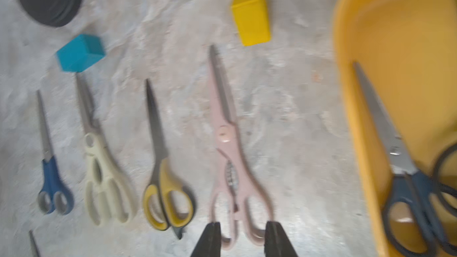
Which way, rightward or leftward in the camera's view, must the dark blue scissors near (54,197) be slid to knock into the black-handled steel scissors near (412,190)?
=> rightward
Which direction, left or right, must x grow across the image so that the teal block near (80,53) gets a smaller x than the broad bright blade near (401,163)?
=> right
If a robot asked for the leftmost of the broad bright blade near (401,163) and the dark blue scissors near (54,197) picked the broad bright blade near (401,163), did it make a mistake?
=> yes
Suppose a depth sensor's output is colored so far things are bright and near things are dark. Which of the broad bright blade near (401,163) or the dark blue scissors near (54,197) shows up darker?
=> the broad bright blade
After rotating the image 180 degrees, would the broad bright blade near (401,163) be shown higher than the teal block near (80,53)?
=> yes
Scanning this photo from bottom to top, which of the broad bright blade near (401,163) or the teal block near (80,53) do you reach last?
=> the teal block
